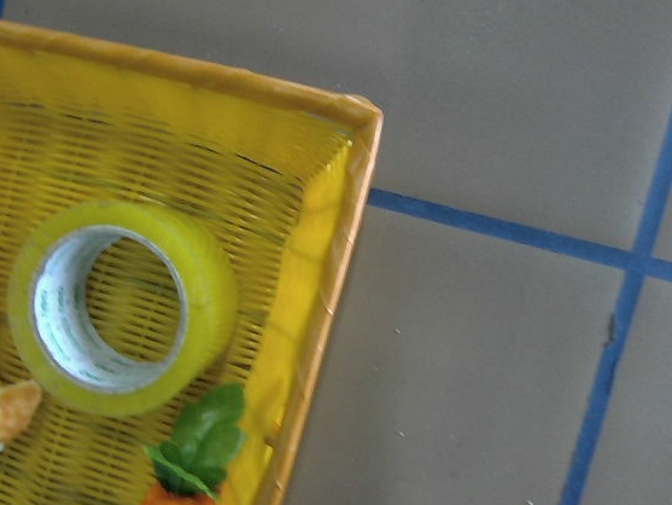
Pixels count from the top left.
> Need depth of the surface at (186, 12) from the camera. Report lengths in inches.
about 13.0 inches
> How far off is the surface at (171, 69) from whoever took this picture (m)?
about 0.261 metres
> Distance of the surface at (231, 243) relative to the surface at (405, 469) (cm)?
about 16.2 centimetres
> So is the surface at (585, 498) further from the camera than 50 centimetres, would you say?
no
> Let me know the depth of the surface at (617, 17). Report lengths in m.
about 0.303 metres
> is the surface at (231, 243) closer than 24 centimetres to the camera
no
